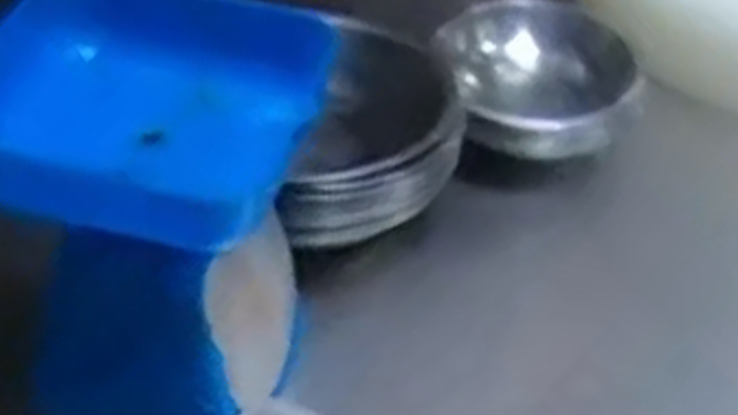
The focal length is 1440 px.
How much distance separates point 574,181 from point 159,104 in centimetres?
33.4

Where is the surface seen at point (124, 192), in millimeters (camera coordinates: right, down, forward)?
(-111, -7, 672)

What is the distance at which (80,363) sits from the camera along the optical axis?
2.452 feet

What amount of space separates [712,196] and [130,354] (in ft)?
1.338

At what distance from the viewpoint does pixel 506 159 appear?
971 millimetres

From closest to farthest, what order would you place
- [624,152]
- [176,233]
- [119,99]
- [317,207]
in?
[176,233]
[119,99]
[317,207]
[624,152]

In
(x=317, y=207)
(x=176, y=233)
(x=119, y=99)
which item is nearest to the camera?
(x=176, y=233)

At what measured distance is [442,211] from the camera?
0.936 metres

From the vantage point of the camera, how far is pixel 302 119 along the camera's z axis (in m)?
0.685

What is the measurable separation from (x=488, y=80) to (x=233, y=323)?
1.091 ft

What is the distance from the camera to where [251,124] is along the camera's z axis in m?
0.712

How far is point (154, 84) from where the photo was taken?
743mm

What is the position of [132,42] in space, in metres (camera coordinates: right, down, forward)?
(-0.119, -0.084, 0.754)

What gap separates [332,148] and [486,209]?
110mm

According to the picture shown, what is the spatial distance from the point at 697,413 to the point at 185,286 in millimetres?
294

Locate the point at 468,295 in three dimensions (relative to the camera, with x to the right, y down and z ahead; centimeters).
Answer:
(6.0, 5.3, 86.3)

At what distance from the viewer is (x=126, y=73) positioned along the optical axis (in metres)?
0.744

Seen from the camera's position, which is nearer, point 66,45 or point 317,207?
point 66,45

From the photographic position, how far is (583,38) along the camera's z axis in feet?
3.284

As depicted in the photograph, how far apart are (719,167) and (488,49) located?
17.7cm

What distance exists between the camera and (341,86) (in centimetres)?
94.5

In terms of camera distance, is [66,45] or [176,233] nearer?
[176,233]

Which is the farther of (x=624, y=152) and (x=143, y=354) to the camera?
(x=624, y=152)
